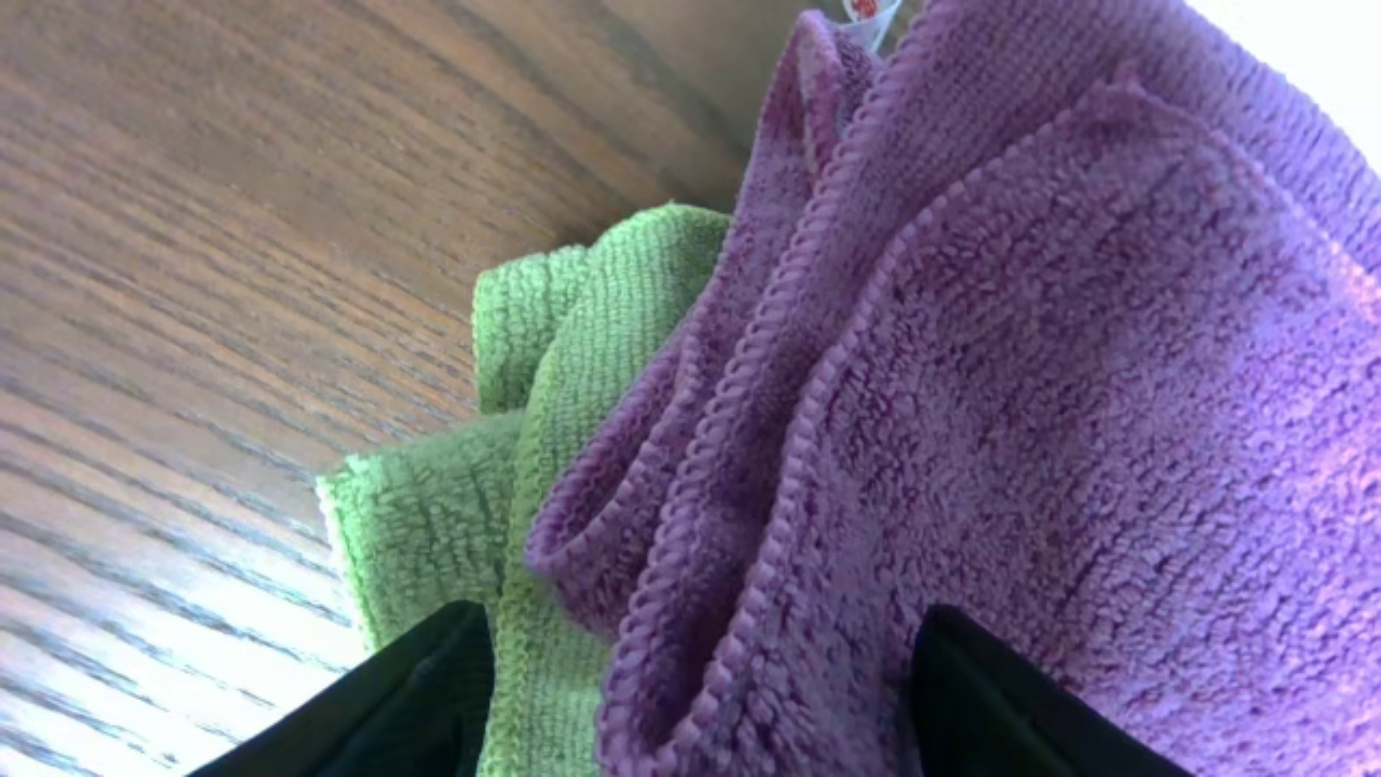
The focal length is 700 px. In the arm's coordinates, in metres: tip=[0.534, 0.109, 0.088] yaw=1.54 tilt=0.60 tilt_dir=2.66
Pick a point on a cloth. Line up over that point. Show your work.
Cloth: at (1032, 424)
Going straight down, the gripper lands at: (689, 637)
Error right in the image ≈ 0.045 m
Error up in the image ≈ 0.029 m
Image right, in the arm's axes = (cos(yaw), sin(yaw)) = (cos(1.54), sin(1.54)) = (0.031, 1.000)
Image up, in the arm's axes = (-sin(yaw), cos(yaw)) = (-1.000, 0.031)
Move = error right × image right + error up × image up = 0.045 × (0.031, 1.000) + 0.029 × (-1.000, 0.031) = (-0.028, 0.046) m
Target = tip + move = (0.534, 0.109) + (-0.028, 0.046) = (0.506, 0.155) m
Distance to move = √((-0.028)² + 0.046²) = 0.054 m
Lined up before moving (within 0.02 m)? 0.054 ≥ 0.02, so no
